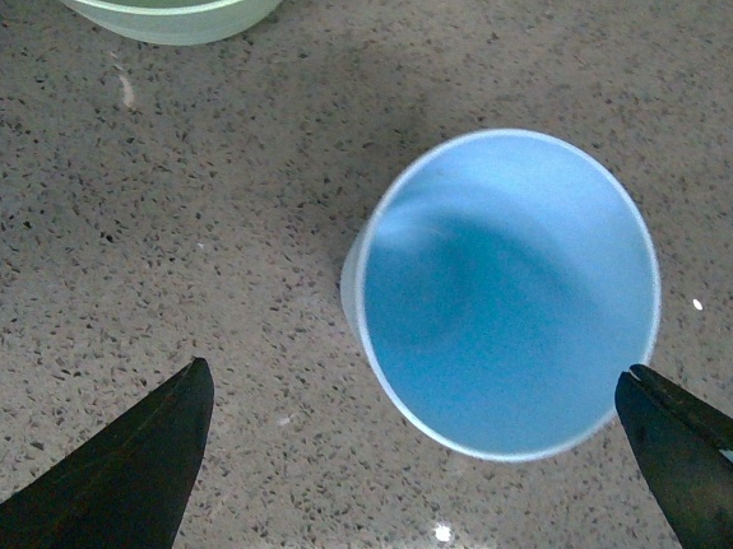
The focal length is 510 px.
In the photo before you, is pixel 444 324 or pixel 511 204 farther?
pixel 444 324

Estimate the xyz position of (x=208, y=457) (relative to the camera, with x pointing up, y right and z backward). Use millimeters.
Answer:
(-65, -56, -178)

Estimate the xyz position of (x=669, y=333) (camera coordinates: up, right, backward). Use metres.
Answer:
(-0.026, 0.133, -0.222)

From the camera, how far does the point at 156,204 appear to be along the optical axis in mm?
178

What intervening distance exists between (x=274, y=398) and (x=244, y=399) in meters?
0.011

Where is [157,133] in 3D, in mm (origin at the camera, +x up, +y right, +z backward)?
(50, -74, -180)

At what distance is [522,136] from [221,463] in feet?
0.476

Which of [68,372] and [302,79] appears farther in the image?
[302,79]

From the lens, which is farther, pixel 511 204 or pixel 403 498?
pixel 403 498

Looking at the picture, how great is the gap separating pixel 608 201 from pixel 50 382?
0.589ft

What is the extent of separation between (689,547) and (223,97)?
18.3cm

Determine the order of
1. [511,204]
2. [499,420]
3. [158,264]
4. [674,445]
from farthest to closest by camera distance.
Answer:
[158,264], [511,204], [499,420], [674,445]

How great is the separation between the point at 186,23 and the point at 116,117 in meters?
0.048

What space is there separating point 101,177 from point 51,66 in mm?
41

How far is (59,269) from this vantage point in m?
0.170

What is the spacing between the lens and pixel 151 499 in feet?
0.255

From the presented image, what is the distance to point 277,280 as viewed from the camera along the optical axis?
0.613ft

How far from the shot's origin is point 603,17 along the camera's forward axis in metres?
0.227

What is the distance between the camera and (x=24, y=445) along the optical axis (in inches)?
6.50

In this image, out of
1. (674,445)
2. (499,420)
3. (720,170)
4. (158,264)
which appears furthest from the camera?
(720,170)

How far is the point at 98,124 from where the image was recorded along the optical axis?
0.574 feet

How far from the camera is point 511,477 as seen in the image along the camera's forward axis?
0.203 metres

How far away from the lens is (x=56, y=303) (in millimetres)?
169
